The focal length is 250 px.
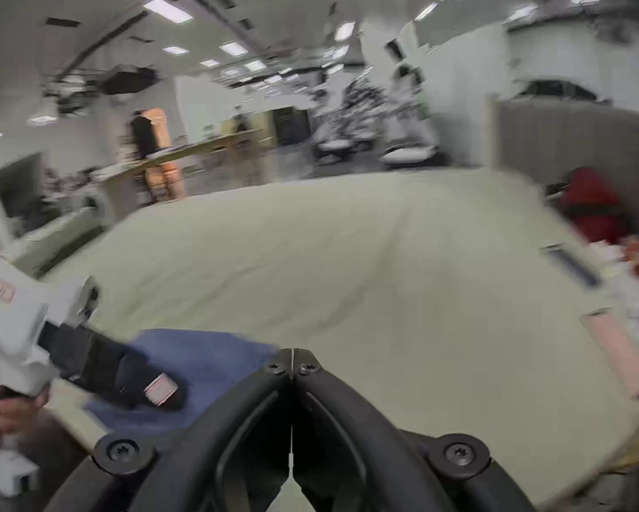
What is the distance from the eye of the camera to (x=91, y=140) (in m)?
4.458

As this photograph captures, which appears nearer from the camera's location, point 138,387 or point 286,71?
point 138,387

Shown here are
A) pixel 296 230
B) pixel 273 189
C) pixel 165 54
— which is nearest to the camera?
pixel 296 230

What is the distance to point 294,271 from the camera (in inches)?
17.14

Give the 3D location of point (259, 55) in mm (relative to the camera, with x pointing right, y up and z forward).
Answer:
(-1662, 6082, 5655)

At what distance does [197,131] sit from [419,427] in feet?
24.896

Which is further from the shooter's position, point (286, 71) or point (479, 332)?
point (286, 71)

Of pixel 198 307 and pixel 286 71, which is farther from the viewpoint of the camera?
pixel 286 71

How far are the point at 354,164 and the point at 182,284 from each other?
3563mm

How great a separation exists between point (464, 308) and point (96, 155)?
8.592 metres

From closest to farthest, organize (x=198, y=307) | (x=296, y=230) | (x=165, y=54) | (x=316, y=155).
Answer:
1. (x=198, y=307)
2. (x=296, y=230)
3. (x=316, y=155)
4. (x=165, y=54)

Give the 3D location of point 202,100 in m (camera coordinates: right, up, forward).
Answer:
(-3.346, 4.598, 5.696)

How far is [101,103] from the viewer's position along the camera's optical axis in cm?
431.1

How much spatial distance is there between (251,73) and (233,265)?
26.339 ft

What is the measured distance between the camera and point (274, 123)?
21.293ft

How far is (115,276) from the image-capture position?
0.518 metres

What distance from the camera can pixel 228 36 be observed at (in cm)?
464.1

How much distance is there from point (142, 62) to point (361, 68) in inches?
258.84

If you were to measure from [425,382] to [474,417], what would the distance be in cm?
6.6

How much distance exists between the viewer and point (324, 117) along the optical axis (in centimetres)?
343.5

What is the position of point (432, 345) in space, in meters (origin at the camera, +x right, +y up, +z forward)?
(0.134, -0.105, 0.261)

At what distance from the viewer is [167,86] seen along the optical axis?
15.993 ft

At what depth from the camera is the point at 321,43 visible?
5401 millimetres
